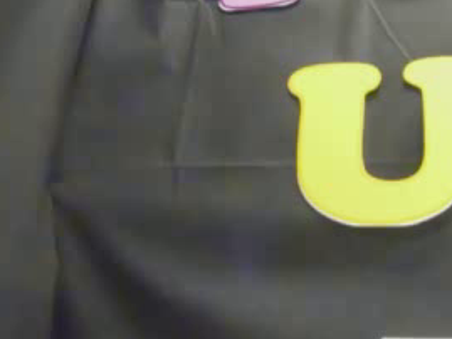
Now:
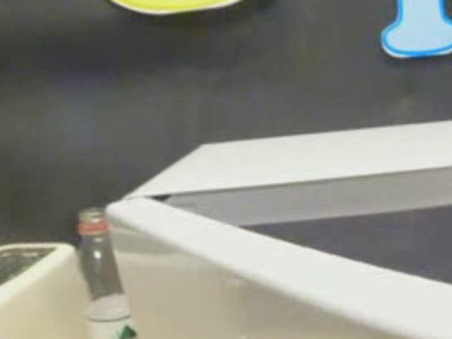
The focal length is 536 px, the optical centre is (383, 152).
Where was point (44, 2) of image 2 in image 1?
[255, 195]
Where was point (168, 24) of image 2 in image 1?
[362, 231]
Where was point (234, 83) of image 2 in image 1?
[413, 284]
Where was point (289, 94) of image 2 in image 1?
out of view
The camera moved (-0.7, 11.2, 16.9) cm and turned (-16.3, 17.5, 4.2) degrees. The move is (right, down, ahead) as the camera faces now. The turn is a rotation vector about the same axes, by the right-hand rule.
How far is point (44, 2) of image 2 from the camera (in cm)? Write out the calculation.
In image 1: (255, 195)
Lens distortion: too large to triangulate
Depth: about 63.3 cm
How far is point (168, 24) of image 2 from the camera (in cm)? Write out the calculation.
In image 1: (362, 231)
Lens distortion: too large to triangulate
Depth: about 67.9 cm
